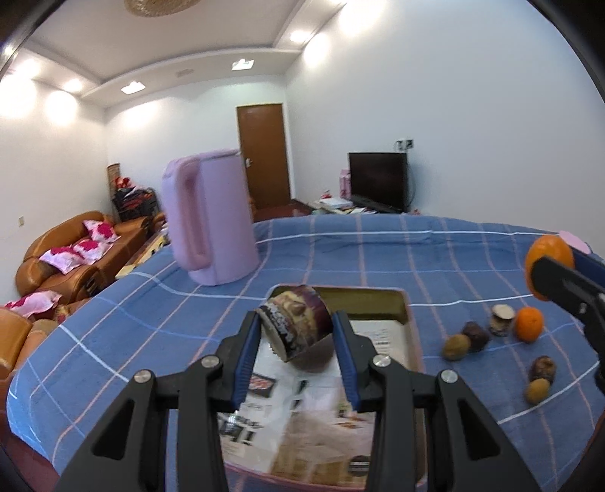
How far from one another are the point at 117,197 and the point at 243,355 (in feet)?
13.678

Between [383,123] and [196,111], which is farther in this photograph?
[196,111]

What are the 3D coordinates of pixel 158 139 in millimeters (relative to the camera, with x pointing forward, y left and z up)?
(3172, 2442, 2111)

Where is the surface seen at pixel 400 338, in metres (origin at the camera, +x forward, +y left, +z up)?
(0.216, -0.110, -0.084)

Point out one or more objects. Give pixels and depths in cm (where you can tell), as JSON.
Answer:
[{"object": "open tin tray", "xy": [401, 307], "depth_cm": 22.4}, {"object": "greenish-brown fruit", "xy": [457, 346], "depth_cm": 17.2}, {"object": "small brown printed cup", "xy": [296, 323], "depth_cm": 10.7}, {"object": "blue checked tablecloth", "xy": [340, 257], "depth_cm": 40.0}, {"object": "small jar", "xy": [501, 319]}, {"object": "dark brown fruit", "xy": [476, 335], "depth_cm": 17.3}]

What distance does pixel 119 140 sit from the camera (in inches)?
113.60

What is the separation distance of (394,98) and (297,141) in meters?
2.476

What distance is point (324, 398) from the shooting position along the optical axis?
16.9 centimetres

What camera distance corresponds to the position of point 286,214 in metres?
3.788

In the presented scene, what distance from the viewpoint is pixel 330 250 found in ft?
1.361

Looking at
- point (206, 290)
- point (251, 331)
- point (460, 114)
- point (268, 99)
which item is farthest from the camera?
point (268, 99)

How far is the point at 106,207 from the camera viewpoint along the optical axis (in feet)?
9.589

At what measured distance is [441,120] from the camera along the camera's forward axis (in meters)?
1.066

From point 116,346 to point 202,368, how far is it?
25.2cm

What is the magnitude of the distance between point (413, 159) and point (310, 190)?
2261 mm

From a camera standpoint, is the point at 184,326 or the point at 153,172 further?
the point at 153,172

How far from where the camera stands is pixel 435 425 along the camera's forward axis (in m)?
0.051

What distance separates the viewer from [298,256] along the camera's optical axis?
0.423m
